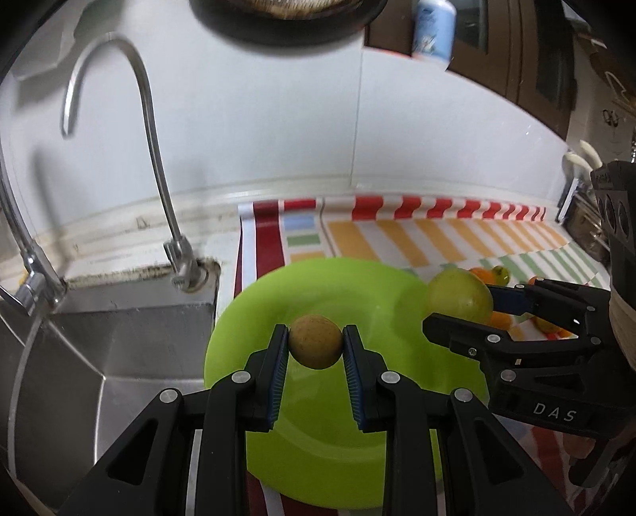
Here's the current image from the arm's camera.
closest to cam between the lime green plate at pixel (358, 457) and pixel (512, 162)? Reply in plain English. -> When the lime green plate at pixel (358, 457) and pixel (512, 162) are compared by distance to the camera, the closer is the lime green plate at pixel (358, 457).
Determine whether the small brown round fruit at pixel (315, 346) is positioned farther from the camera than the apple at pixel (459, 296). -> nope
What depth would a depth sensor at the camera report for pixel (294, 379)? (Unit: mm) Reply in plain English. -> The distance between the lens and pixel (294, 379) is 166 millimetres.
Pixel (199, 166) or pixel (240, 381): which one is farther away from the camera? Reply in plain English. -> Out of pixel (199, 166) and pixel (240, 381), the one further from the camera is pixel (199, 166).
